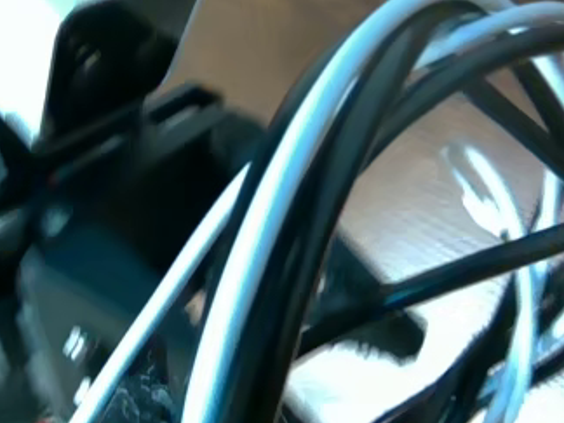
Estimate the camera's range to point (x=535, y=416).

296 mm

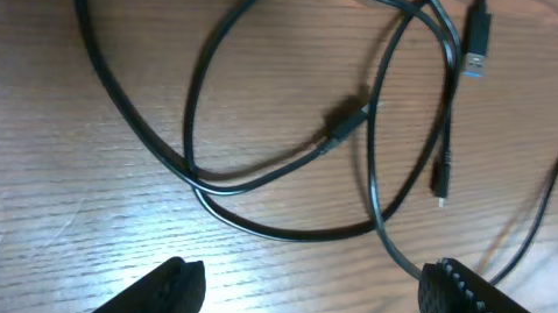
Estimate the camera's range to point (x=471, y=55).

227 mm

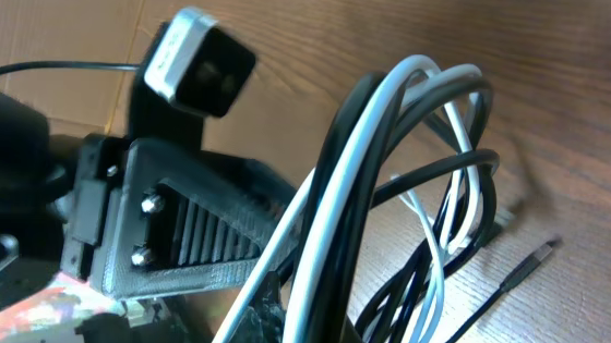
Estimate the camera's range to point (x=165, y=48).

154 mm

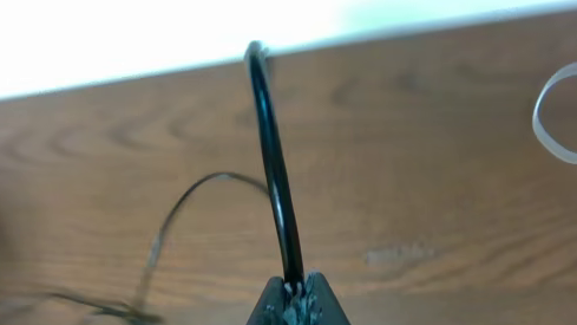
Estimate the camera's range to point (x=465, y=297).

418 mm

